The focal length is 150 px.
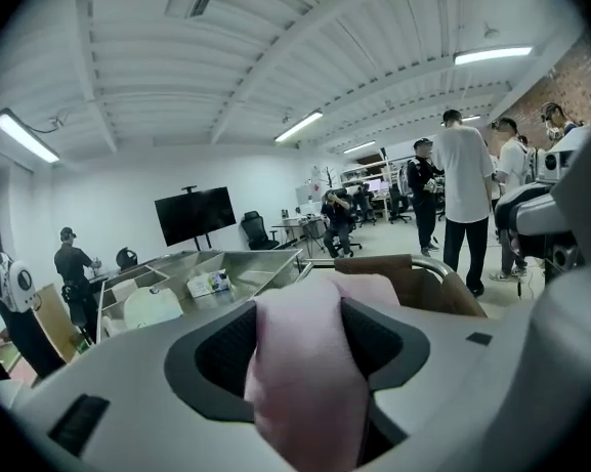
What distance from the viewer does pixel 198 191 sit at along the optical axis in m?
2.278

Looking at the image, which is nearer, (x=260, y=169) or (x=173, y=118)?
(x=173, y=118)

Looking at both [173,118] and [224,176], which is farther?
[224,176]

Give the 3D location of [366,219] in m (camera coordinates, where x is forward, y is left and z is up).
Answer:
(4.647, -2.255, 0.502)

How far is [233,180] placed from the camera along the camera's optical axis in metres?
3.101

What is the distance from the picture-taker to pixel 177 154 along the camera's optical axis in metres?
2.279

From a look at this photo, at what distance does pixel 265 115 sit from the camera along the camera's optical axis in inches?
97.00

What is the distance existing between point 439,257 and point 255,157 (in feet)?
13.857

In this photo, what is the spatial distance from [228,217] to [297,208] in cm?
189.8

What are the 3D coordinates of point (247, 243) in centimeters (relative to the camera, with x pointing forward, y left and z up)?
(338.8, 107.3, -16.8)

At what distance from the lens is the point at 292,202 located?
14.128ft

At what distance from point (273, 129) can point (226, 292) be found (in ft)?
12.635

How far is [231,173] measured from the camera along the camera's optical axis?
10.088 feet

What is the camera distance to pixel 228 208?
267.0cm

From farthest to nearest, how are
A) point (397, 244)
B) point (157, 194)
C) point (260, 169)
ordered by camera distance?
1. point (260, 169)
2. point (397, 244)
3. point (157, 194)

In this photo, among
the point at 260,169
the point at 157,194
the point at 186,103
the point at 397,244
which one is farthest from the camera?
the point at 260,169

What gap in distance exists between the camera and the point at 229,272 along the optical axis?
53.1 centimetres

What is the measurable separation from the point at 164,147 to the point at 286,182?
2.975 metres

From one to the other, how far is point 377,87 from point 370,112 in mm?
1353

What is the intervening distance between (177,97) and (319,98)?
2.329m

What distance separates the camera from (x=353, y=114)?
2.958 metres

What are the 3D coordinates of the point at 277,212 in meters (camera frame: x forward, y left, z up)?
(3.946, 0.479, 0.607)

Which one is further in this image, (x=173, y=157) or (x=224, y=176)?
(x=224, y=176)
